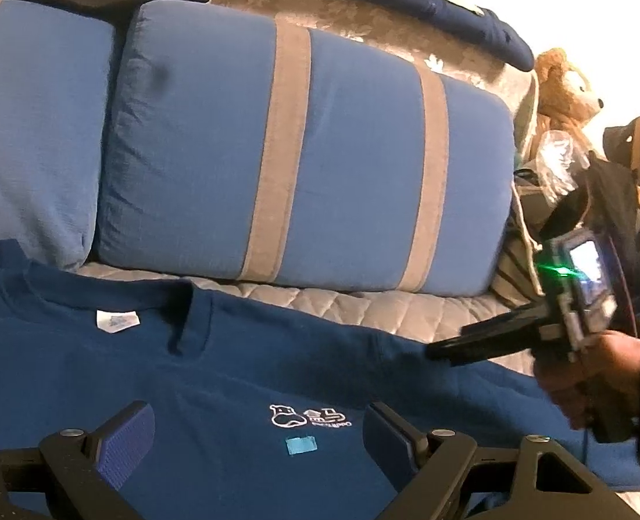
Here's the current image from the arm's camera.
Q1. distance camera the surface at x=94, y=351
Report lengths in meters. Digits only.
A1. 0.300

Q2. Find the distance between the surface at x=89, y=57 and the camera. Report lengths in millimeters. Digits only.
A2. 390

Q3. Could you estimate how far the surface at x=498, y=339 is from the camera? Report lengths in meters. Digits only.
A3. 0.314

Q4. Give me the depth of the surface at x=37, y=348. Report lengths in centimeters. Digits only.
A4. 26.4

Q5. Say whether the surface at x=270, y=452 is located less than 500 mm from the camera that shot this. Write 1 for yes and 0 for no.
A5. 1

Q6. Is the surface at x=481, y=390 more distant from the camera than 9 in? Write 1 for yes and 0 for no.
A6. 1

